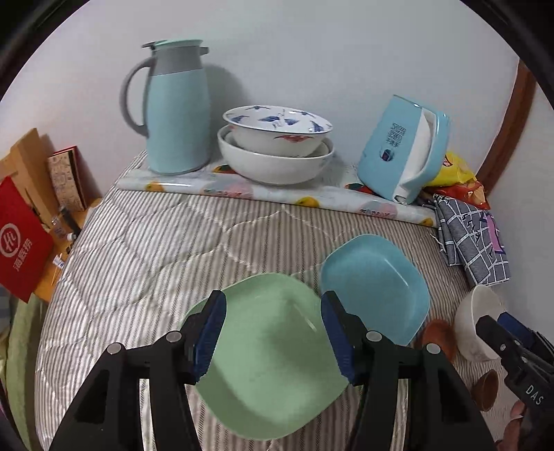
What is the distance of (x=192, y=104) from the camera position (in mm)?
270

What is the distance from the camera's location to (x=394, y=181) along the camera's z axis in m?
0.333

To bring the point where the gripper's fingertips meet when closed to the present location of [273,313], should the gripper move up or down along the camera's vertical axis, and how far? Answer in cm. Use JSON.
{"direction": "down", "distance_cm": 3.8}

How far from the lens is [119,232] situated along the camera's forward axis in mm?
258

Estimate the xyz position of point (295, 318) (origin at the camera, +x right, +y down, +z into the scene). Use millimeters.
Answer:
(22, 78, 207)

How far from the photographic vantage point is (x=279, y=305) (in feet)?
0.699

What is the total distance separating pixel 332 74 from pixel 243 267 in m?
0.404

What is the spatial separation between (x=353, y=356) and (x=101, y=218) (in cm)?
38.1

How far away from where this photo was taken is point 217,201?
0.315 metres

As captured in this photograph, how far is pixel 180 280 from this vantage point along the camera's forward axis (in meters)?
0.231

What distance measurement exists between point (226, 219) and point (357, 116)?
0.361m

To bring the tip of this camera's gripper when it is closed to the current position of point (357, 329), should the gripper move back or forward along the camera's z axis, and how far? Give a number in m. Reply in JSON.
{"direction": "back", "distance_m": 0.050}

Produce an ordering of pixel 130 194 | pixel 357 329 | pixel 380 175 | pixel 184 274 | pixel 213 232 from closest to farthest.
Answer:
pixel 357 329
pixel 184 274
pixel 213 232
pixel 130 194
pixel 380 175

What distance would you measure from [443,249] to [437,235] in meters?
0.044

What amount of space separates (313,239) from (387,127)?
0.251 meters

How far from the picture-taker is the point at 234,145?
0.316 metres

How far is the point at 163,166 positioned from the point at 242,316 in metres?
0.293

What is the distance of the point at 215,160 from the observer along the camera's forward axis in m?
0.388

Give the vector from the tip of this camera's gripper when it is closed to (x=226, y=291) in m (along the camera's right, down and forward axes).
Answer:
(-0.045, 0.013, 0.069)

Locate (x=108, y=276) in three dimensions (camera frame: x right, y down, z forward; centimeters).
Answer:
(-21.5, 4.6, 21.4)

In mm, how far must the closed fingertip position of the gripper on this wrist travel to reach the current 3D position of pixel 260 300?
88

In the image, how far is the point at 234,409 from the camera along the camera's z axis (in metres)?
0.140

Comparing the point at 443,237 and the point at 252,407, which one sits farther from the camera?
the point at 443,237

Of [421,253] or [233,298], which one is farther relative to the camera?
[421,253]

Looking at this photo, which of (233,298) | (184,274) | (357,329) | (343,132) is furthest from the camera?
(343,132)

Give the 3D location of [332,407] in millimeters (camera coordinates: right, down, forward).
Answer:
(59, 167, 161)

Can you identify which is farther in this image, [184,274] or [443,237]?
[443,237]
